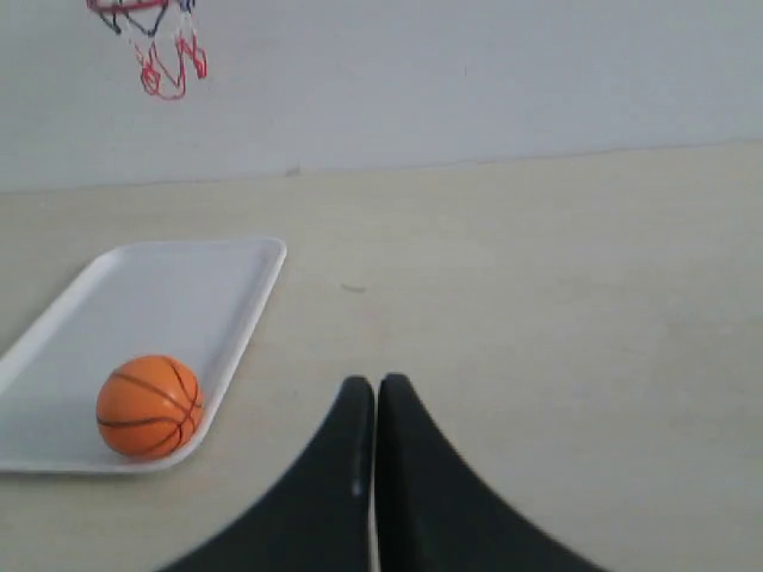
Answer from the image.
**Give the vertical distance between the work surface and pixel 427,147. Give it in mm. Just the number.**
22

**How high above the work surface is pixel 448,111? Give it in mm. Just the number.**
62

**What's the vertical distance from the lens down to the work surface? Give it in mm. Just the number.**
287

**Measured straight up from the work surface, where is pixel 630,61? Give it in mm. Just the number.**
98

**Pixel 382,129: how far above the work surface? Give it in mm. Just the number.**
48

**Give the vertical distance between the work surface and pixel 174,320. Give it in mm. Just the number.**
0

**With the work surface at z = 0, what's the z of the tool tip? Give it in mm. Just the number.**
195

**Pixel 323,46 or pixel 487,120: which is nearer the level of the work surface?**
pixel 487,120

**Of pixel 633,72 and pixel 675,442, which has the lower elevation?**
pixel 675,442

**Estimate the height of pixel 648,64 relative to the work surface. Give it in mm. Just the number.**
93

